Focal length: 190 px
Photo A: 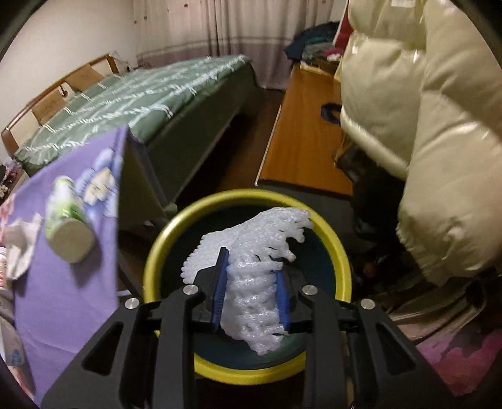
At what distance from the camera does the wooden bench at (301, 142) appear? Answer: approx. 54.4 cm
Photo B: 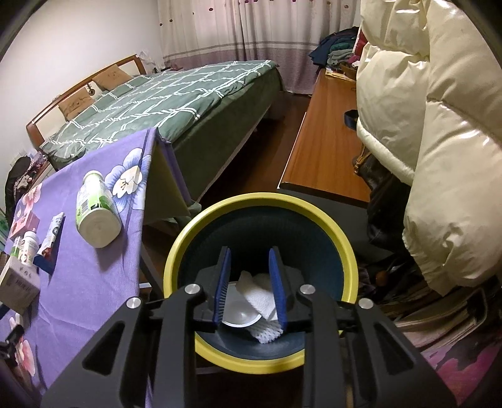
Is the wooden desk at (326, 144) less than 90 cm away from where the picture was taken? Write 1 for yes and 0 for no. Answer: 1
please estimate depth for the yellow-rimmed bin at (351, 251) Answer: approx. 20.8 cm
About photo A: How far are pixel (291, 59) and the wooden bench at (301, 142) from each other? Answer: approx. 162.8 cm
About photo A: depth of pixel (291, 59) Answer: approx. 150.3 cm
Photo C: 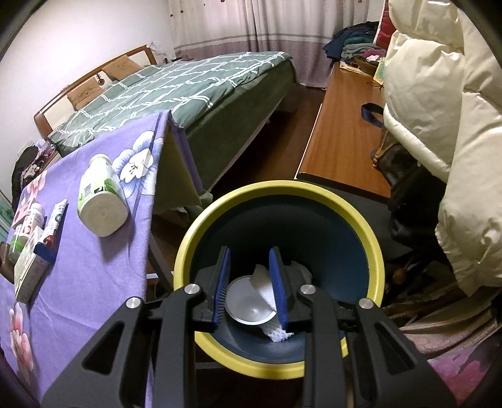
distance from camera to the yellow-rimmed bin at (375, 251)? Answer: approx. 17.9 cm
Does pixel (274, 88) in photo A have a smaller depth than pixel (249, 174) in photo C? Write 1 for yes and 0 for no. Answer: 0
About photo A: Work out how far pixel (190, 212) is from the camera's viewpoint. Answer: approx. 24.1 cm
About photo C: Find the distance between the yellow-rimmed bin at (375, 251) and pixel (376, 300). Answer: approx. 5.6 cm
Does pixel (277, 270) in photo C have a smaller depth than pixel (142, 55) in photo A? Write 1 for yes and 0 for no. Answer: 1
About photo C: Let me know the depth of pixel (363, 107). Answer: approx. 55.8 cm
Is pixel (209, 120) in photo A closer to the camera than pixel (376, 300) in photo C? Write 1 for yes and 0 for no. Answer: 0
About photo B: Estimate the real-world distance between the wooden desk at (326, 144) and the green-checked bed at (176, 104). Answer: approx. 81.4 cm
